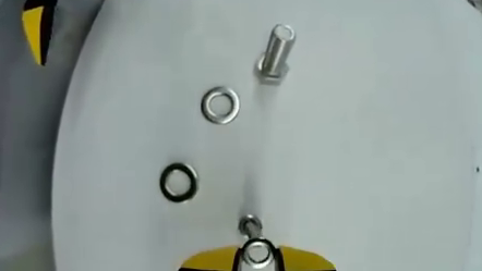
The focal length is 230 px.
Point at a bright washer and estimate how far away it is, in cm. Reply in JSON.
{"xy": [219, 107], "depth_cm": 21.5}
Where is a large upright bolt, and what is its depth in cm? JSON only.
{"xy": [275, 52], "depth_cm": 17.9}
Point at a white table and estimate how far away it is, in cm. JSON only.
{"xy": [381, 100], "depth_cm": 23.2}
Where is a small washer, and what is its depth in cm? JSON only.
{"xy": [260, 255], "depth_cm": 12.6}
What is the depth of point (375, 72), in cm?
23.8
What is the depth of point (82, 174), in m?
0.195
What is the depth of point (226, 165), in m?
0.208
